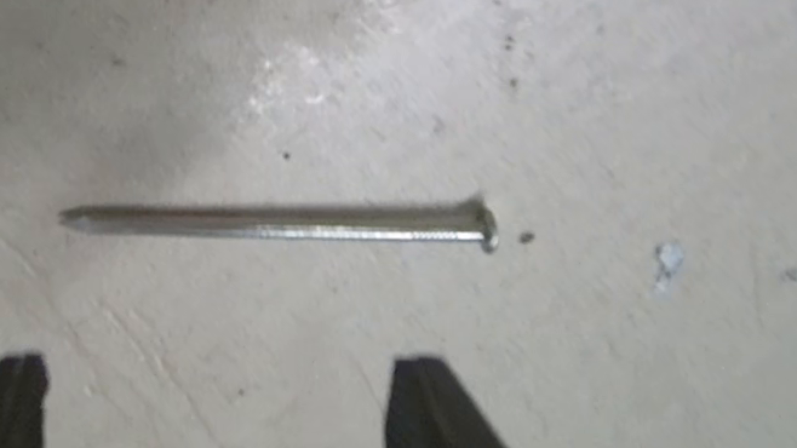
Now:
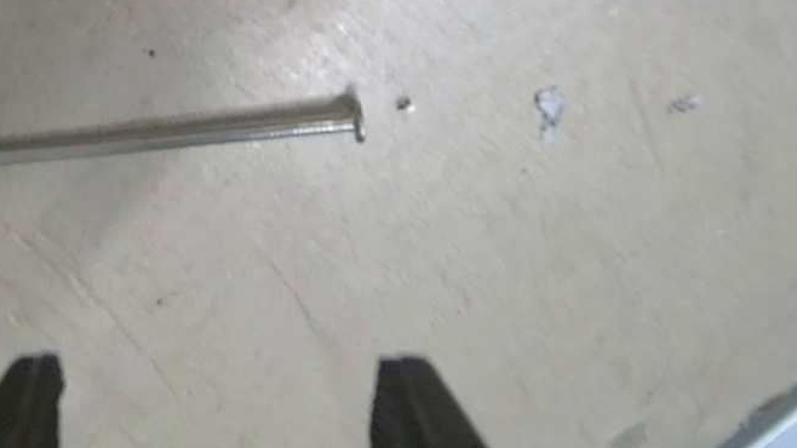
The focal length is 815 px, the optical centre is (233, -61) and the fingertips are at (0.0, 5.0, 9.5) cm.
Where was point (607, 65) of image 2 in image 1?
[733, 228]
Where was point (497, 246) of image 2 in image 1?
[586, 381]
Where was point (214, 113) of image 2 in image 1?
[336, 208]
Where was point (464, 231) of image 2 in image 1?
[558, 363]
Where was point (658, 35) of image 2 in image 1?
[788, 207]
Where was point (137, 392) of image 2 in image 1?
out of view
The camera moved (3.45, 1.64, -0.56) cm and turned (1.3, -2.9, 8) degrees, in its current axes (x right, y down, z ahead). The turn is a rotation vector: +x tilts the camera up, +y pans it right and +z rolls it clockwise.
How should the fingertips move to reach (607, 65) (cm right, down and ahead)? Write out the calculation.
Same point in image 1: (733, 228)
Lens distortion: small
With the camera's turn undone = (733, 228) rotated by (-1.3, 2.9, -8) degrees = (834, 181)
Parallax in x = 834 − 607 = 227 px
Pixels from centre = 834 − 233 = 601 px
Depth = (focal length × move right − pixels from centre × move ahead) / parallax = (815 × 3.45 − 601 × (-0.56)) / 227 = (2811.75 − (-336.56)) / 227 = 3148.31 / 227 = 13.9 cm
Right of the camera ≈ 6.4 cm
Down from the camera ≈ 2.0 cm
From the fingertips = (right, down, depth) − fingertips = (6.4, 2.0, 13.9) − (0.0, 5.0, 9.5) = (6.4, -3.0, 4.4) cm
Between the fingers? no
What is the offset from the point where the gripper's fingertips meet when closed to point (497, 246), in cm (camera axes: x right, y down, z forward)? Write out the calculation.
Same point in image 1: (586, 381)
Lens distortion: small
With the camera's turn undone = (586, 381) rotated by (-1.3, 2.9, -8) degrees = (703, 358)
Parallax in x = 703 − 497 = 206 px
Pixels from centre = 703 − 233 = 470 px
Depth = (focal length × move right − pixels from centre × move ahead) / parallax = (815 × 3.45 − 470 × (-0.56)) / 206 = (2811.75 − (-263.2)) / 206 = 3074.95 / 206 = 14.9 cm
Right of the camera ≈ 4.8 cm
Down from the camera ≈ 5.3 cm
From the fingertips = (right, down, depth) − fingertips = (4.8, 5.3, 14.9) − (0.0, 5.0, 9.5) = (4.8, 0.3, 5.4) cm
Between the fingers? no
